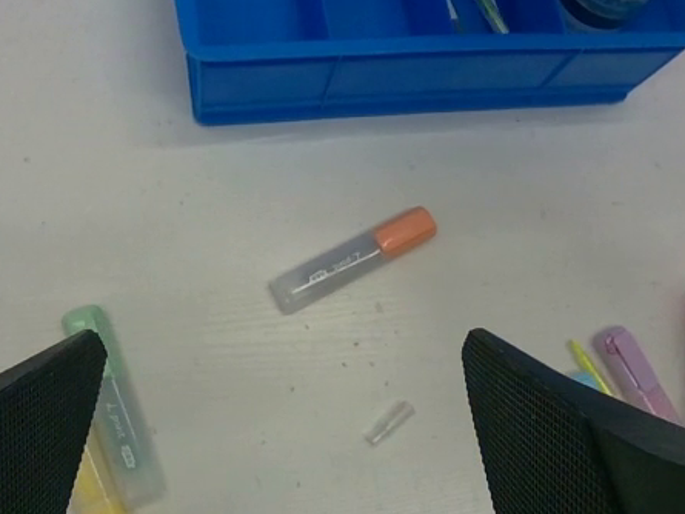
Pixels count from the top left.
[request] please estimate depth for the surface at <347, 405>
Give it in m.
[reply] 0.371 m
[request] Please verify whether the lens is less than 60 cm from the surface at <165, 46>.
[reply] Yes
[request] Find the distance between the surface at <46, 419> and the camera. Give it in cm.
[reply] 11.4 cm
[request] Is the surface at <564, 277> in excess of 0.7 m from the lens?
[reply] No
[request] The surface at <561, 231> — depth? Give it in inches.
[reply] 17.4 in
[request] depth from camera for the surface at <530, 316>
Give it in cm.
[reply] 41.6 cm
